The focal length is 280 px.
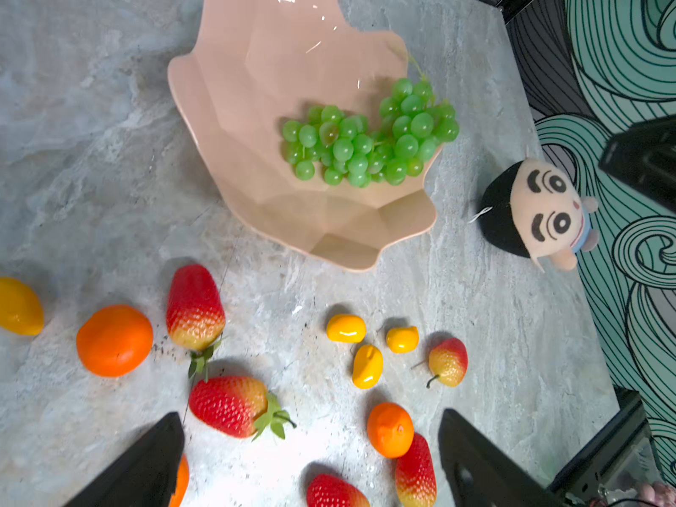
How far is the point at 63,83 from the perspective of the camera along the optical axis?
0.201 meters

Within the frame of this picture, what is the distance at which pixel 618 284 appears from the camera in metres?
0.545

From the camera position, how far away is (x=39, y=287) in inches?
6.78

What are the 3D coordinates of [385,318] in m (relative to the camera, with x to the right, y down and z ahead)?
(0.049, 0.066, 0.308)

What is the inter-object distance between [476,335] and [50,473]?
0.413 meters

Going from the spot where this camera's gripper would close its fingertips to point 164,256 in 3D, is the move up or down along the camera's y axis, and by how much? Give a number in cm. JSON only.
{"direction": "up", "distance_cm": 5.0}

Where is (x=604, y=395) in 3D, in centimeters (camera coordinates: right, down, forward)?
(42.4, 21.3, 49.2)

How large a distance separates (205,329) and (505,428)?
0.377 m

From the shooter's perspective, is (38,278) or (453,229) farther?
(453,229)

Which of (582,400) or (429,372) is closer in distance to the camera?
(429,372)

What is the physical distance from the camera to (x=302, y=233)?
237mm

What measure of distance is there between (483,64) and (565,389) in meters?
0.493

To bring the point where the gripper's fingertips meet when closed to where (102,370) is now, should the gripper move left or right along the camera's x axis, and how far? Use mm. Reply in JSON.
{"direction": "left", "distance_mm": 140}

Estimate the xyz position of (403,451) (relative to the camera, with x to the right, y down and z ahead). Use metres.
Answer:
(0.058, 0.167, 0.259)

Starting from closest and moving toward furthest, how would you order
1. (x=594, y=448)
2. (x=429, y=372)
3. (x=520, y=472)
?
(x=520, y=472)
(x=429, y=372)
(x=594, y=448)

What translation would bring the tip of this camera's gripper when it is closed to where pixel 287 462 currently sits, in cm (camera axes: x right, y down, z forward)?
(-3.4, 11.2, 13.9)

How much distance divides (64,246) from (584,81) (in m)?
0.765

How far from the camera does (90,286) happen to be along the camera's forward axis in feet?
0.612

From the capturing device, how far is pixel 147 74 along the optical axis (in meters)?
0.232

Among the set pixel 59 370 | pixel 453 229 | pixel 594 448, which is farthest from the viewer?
pixel 594 448

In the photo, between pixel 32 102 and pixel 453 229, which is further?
pixel 453 229

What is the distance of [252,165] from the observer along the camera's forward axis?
0.253m

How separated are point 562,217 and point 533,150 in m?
0.233

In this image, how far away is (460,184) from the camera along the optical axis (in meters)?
0.414

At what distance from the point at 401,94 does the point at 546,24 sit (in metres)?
0.515

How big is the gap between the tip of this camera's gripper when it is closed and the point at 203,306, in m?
0.136

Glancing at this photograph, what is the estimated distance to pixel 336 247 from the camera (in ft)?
0.792
